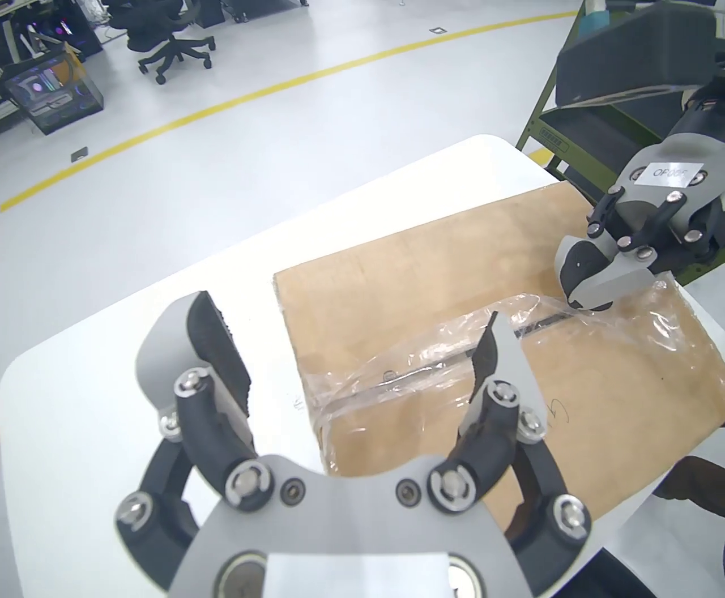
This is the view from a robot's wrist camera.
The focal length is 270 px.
The distance between the lens and the green cart at column 571, row 131 is 73.4cm.
Between the box at column 431, row 266 and pixel column 174, row 524, the nearer to the camera turns out to be pixel column 174, row 524.
From the camera's viewpoint, the farther of pixel column 86, row 354 and pixel column 500, row 398 is pixel column 86, row 354.
